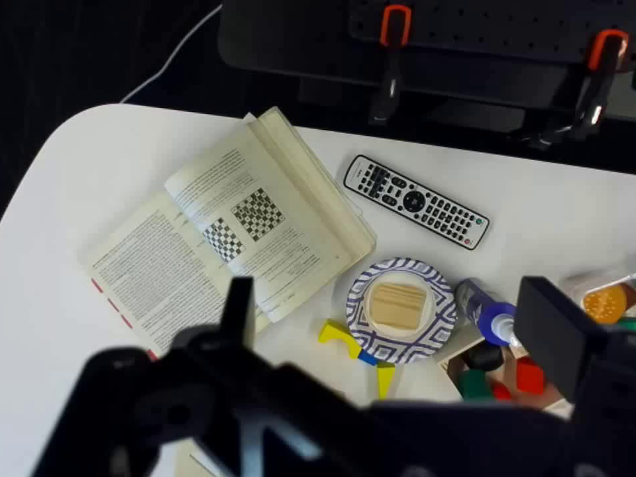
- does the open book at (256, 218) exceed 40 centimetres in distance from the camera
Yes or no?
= yes
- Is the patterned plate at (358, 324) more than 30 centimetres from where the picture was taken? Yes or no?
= yes
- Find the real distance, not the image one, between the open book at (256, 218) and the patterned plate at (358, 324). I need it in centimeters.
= 20.3
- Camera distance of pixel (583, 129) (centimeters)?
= 50.2
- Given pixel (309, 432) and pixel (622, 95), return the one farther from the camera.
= pixel (622, 95)
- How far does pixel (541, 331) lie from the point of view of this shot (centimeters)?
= 14.7
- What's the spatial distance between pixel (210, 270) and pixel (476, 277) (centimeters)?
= 38.1
